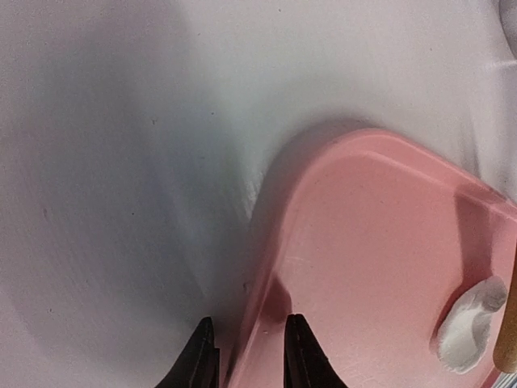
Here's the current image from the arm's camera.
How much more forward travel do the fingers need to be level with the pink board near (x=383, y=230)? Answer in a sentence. The along-axis distance from the fingertips to the pink board near (x=383, y=230) works out to 0.9 inches.
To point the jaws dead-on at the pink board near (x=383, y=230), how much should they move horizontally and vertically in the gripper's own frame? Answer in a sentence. In gripper coordinates, pointing the fingers straight at the pink board near (x=383, y=230) calls for a shift of 2.1 inches to the right and 1.1 inches up.
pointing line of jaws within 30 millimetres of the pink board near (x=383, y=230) no
